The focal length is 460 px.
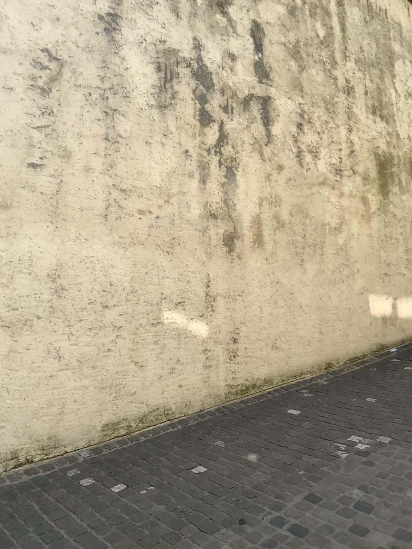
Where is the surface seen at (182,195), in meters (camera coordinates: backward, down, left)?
(-4.44, -0.76, 0.23)

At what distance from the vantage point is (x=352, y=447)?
11.3 ft

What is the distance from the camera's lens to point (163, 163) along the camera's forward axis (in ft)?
14.2

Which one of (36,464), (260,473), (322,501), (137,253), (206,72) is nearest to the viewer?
(322,501)

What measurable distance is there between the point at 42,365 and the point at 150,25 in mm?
3292

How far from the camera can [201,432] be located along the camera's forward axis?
12.6 ft

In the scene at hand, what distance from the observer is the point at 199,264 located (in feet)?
14.8

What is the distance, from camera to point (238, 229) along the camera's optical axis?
4.86m

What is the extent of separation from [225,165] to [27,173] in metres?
2.08

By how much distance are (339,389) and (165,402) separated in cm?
194

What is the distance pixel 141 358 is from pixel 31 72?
8.16ft

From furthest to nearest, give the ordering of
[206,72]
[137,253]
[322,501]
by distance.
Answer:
[206,72], [137,253], [322,501]

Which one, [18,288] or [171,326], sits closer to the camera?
[18,288]

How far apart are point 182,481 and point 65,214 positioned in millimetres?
2170

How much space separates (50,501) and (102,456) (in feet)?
2.07

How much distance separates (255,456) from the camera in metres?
3.36

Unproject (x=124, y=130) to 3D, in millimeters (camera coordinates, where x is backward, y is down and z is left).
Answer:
(-4077, -1274, 724)

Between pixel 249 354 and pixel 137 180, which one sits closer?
pixel 137 180

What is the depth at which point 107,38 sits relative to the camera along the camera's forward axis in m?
4.07

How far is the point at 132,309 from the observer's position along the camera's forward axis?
3986mm

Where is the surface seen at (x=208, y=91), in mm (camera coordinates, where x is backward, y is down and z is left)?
(-4797, -1904, -24)

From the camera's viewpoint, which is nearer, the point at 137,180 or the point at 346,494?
the point at 346,494

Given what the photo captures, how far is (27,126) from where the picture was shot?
355 centimetres
